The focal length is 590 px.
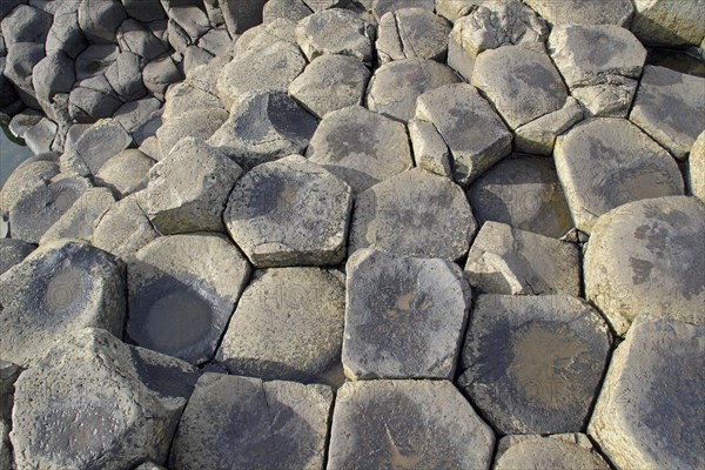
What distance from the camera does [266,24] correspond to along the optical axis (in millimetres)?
4754

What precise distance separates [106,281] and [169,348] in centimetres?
44

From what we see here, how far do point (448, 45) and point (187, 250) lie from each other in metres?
2.21

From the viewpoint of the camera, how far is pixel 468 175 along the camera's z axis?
320 centimetres

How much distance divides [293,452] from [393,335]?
0.62 metres

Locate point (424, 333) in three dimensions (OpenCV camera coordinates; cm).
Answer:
(31, 42, 249)

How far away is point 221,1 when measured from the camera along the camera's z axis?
5.33 metres

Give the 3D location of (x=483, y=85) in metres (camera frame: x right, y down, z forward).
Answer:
(0.77, -0.88, 3.46)

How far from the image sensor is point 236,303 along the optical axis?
2867 millimetres

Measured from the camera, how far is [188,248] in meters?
3.05

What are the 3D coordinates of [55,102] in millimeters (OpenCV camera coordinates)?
(-2990, -1332, 5926)

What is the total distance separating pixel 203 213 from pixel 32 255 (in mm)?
932

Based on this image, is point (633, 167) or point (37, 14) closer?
point (633, 167)

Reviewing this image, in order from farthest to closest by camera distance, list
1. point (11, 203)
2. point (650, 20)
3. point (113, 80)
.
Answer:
point (113, 80), point (11, 203), point (650, 20)

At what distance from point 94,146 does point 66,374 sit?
10.5ft

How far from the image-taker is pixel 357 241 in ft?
9.79

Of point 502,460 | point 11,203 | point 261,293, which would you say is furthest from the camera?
point 11,203

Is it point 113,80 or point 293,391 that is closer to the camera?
point 293,391

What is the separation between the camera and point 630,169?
3.12 meters

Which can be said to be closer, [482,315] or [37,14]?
[482,315]

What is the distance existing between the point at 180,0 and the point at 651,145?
467 centimetres

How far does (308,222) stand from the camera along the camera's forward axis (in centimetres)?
293

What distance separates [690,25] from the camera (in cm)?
379
